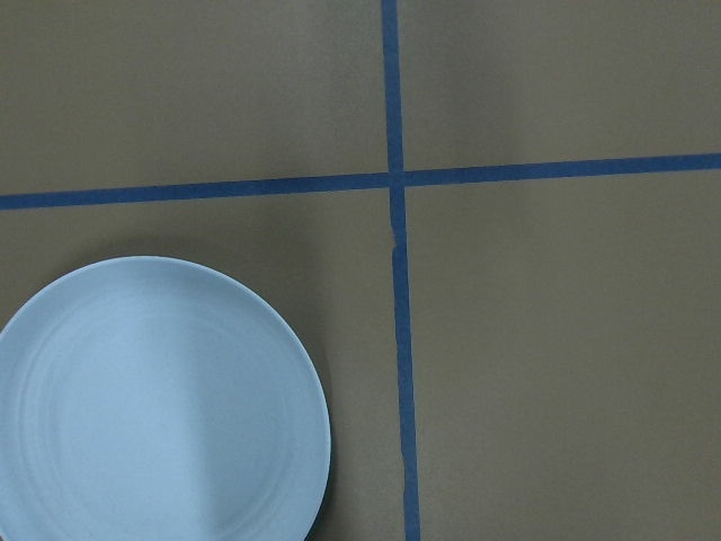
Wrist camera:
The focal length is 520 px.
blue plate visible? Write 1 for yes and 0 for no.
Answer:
1
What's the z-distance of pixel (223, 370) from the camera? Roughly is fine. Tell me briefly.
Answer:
35 cm from the camera.
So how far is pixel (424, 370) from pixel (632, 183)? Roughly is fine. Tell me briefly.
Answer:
Roughly 18 cm.
